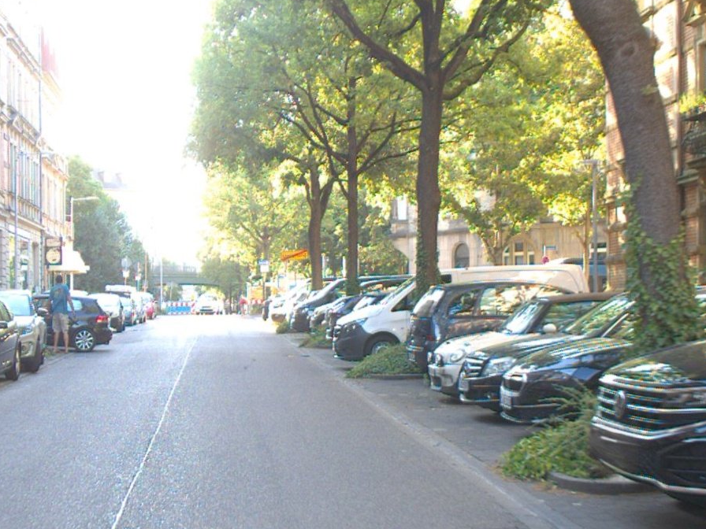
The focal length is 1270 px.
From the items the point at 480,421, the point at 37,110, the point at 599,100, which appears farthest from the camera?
the point at 37,110

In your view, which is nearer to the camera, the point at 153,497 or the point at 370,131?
the point at 153,497

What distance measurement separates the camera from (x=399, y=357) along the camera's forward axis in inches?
894

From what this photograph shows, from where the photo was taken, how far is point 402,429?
14.4 metres

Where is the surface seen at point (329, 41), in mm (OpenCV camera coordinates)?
(-496, -4456, 26753)

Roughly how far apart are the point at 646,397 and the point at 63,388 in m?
14.0

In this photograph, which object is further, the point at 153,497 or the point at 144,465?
the point at 144,465

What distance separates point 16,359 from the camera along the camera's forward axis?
2293cm

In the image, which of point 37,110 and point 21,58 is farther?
point 37,110

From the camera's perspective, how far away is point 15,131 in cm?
5644

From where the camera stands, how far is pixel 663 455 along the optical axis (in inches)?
310

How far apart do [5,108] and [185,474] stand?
46.3 meters

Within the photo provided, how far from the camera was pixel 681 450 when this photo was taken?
7.87 meters

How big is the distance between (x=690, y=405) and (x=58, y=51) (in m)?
71.3

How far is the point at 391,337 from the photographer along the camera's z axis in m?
24.8

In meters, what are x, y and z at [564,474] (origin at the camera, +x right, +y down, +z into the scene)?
(1.66, 1.58, 10.16)

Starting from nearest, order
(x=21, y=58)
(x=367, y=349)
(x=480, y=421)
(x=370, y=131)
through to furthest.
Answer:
(x=480, y=421) < (x=367, y=349) < (x=370, y=131) < (x=21, y=58)

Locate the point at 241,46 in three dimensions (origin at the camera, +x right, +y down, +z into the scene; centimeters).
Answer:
(-301, -559, 3419)

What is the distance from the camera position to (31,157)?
61.5m

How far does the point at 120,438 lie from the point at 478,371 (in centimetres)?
450

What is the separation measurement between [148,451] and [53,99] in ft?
195

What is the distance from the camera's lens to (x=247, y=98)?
1239 inches

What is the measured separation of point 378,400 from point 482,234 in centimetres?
4665
